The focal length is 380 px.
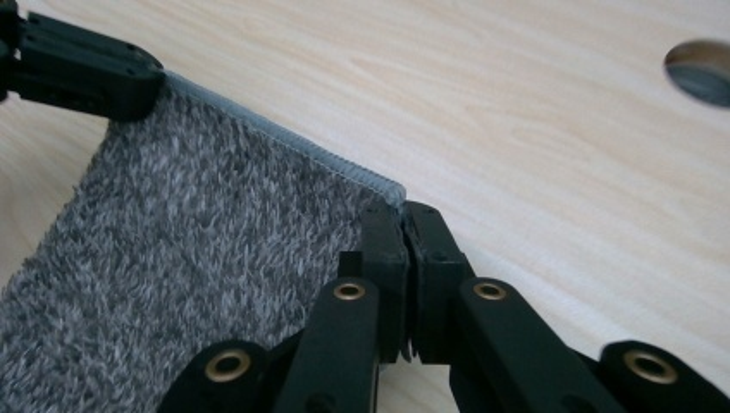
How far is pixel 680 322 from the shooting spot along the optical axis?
139mm

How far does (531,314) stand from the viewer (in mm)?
64

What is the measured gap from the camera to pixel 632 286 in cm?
14.6

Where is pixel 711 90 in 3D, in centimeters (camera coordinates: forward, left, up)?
(19.4, -18.1, 6.0)

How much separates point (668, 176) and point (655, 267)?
47 mm

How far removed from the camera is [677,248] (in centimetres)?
15.2

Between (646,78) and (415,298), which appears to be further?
(646,78)

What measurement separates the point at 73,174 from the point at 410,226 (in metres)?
0.20

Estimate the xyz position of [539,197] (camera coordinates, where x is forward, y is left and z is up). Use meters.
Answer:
(0.167, -0.079, 0.004)

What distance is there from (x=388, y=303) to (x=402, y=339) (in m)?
0.01

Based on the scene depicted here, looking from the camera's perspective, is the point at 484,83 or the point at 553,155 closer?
the point at 553,155

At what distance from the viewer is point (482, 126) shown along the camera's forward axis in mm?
188

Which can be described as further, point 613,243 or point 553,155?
point 553,155

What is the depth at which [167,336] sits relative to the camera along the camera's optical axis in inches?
5.69

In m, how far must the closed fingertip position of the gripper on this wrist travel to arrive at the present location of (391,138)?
0.09

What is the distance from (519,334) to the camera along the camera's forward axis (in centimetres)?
5.9

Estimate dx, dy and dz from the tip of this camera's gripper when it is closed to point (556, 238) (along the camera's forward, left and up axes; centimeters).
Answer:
(4.5, -7.3, -0.7)

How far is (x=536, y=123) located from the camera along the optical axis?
0.19 metres

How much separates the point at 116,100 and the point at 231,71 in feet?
0.31

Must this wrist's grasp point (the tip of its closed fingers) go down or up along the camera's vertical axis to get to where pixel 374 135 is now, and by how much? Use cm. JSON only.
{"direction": "up", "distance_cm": 4.3}

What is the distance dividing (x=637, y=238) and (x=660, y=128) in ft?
0.21

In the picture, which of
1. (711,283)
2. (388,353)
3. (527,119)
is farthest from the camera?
(527,119)

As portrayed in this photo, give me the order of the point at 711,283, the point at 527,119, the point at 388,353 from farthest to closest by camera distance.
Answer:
the point at 527,119
the point at 711,283
the point at 388,353

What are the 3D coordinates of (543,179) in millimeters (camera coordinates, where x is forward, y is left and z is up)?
(171, -82, 12)

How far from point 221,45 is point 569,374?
0.821ft

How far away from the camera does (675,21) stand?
21.0 centimetres

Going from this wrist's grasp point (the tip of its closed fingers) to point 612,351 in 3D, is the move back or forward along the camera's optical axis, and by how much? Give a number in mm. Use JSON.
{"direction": "back", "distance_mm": 55}
